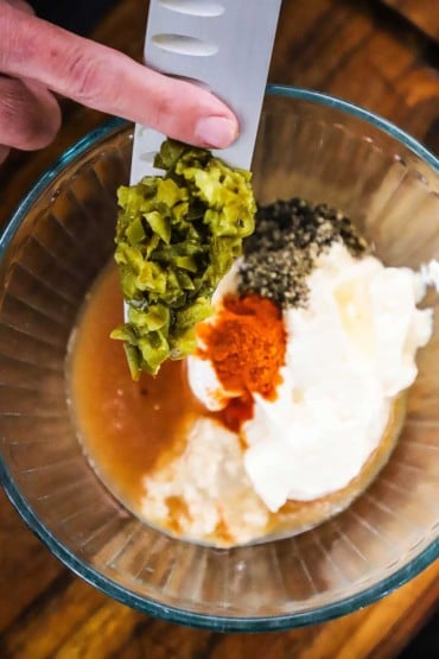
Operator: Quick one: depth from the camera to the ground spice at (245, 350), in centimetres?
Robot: 51.0 centimetres.
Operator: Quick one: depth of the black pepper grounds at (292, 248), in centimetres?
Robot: 53.4 centimetres.
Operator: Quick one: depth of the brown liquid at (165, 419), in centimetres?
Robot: 54.2 centimetres.
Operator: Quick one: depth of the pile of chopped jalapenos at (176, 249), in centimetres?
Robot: 44.1 centimetres.
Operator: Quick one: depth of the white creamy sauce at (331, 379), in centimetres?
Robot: 51.7 centimetres.
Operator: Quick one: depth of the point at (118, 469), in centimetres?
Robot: 54.5 centimetres.
